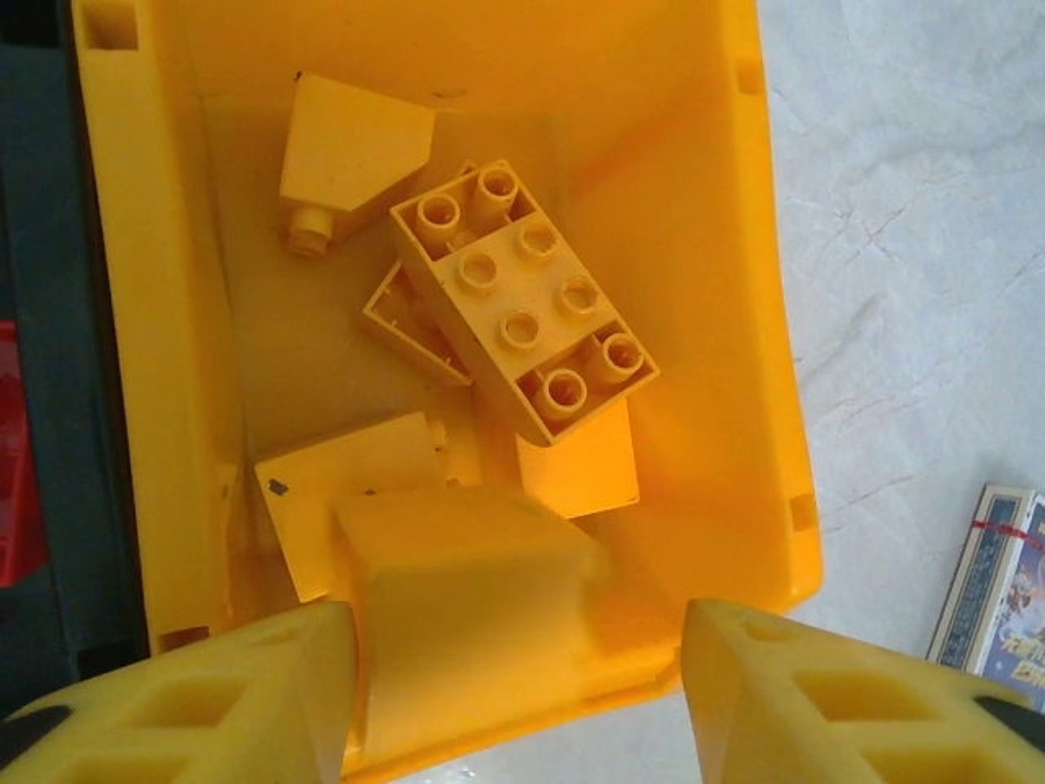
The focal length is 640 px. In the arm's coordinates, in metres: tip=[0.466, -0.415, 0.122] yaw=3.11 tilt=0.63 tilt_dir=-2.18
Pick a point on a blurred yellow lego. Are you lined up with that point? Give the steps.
Blurred yellow lego: pixel (474, 605)
Spot straight below the gripper: (484, 610)
Gap right in the picture ~ -0.001 m
Gap up in the picture ~ 0.001 m
Picture right, in the arm's axes = (cos(yaw), sin(yaw)) = (cos(3.11), sin(3.11)) = (-1.000, 0.032)
Picture up, in the arm's axes = (-sin(yaw), cos(yaw)) = (-0.032, -1.000)
Move = gap right * picture right + gap up * picture up = -0.001 * (-1.000, 0.032) + 0.001 * (-0.032, -1.000) = (0.001, -0.001) m
New position = tip + move = (0.466, -0.415) + (0.001, -0.001) = (0.467, -0.416) m
Length of the move = sqrt(0.001**2 + (-0.001)**2) = 0.001 m
Lined up (within 0.02 m)? 0.001 < 0.02, so yes
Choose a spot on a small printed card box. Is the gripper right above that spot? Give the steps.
Small printed card box: pixel (996, 588)
Spot straight below the gripper: (484, 610)
Gap right in the picture ~ 0.222 m
Gap up in the picture ~ -0.030 m (as if seen from straight overhead; perspective puts the point's pixel above the landing spot)
Picture right, in the arm's axes = (cos(yaw), sin(yaw)) = (cos(3.11), sin(3.11)) = (-1.000, 0.032)
Picture up, in the arm's axes = (-sin(yaw), cos(yaw)) = (-0.032, -1.000)
Move = gap right * picture right + gap up * picture up = 0.222 * (-1.000, 0.032) + (-0.030) * (-0.032, -1.000) = (-0.221, 0.037) m
New position = tip + move = (0.466, -0.415) + (-0.221, 0.037) = (0.245, -0.378) m
Length of the move = sqrt((-0.221)**2 + 0.037**2) = 0.224 m
Lined up (within 0.02 m)? 0.224 >= 0.02, so no
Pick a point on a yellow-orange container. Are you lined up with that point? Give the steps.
Yellow-orange container: pixel (768, 327)
Spot straight below the gripper: (484, 610)
Gap right in the picture ~ 0.061 m
Gap up in the picture ~ 0.051 m
Picture right, in the arm's axes = (cos(yaw), sin(yaw)) = (cos(3.11), sin(3.11)) = (-1.000, 0.032)
Picture up, in the arm's axes = (-sin(yaw), cos(yaw)) = (-0.032, -1.000)
Move = gap right * picture right + gap up * picture up = 0.061 * (-1.000, 0.032) + 0.051 * (-0.032, -1.000) = (-0.063, -0.049) m
New position = tip + move = (0.466, -0.415) + (-0.063, -0.049) = (0.403, -0.464) m
Length of the move = sqrt((-0.063)**2 + (-0.049)**2) = 0.080 m
Lined up (within 0.02 m)? 0.080 >= 0.02, so no
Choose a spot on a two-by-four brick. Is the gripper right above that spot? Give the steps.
Two-by-four brick: pixel (523, 302)
Spot straight below the gripper: (484, 610)
Gap right in the picture ~ 0.018 m
Gap up in the picture ~ 0.058 m
Picture right, in the arm's axes = (cos(yaw), sin(yaw)) = (cos(3.11), sin(3.11)) = (-1.000, 0.032)
Picture up, in the arm's axes = (-sin(yaw), cos(yaw)) = (-0.032, -1.000)
Move = gap right * picture right + gap up * picture up = 0.018 * (-1.000, 0.032) + 0.058 * (-0.032, -1.000) = (-0.020, -0.057) m
New position = tip + move = (0.466, -0.415) + (-0.020, -0.057) = (0.446, -0.472) m
Length of the move = sqrt((-0.020)**2 + (-0.057)**2) = 0.060 m
Lined up (within 0.02 m)? 0.060 >= 0.02, so no
